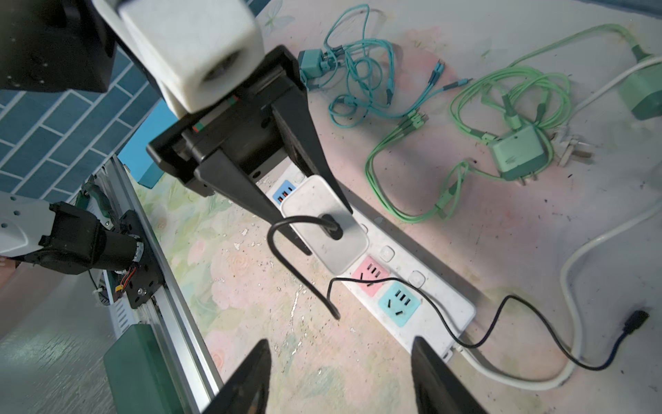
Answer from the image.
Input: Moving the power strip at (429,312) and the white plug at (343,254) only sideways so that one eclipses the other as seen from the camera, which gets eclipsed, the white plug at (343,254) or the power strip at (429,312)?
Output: The power strip
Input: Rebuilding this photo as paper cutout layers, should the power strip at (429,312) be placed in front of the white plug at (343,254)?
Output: No
